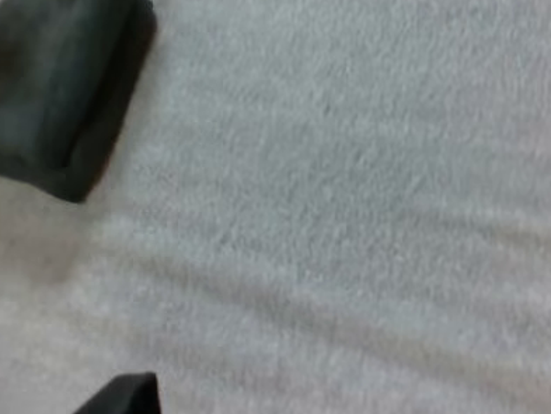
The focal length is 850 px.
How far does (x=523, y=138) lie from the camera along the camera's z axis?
40.5 centimetres

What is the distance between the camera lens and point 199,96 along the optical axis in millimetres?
539

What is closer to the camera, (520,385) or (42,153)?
(520,385)

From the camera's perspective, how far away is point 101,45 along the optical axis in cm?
55.6

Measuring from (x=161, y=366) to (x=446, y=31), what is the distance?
0.24 metres

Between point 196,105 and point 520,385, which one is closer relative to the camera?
point 520,385

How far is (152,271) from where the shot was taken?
1.680 feet

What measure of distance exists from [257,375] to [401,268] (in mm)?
95

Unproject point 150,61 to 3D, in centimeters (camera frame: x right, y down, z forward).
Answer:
(-8.3, -9.7, 57.6)

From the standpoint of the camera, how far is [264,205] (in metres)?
0.48

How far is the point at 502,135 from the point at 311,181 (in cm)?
10.9

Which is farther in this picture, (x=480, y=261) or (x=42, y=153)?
(x=42, y=153)

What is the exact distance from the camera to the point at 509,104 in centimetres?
41.6

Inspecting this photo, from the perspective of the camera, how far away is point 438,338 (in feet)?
1.30

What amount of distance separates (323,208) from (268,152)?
5.6cm

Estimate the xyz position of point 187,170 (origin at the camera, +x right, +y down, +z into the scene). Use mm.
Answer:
(-54, -22, 524)

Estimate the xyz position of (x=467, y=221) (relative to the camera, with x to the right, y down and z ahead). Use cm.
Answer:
(9.2, 0.7, 40.6)

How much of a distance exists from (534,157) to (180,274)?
0.700ft

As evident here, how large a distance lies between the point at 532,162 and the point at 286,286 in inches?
5.63

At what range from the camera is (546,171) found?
39.2cm

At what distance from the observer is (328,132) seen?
47.4 cm
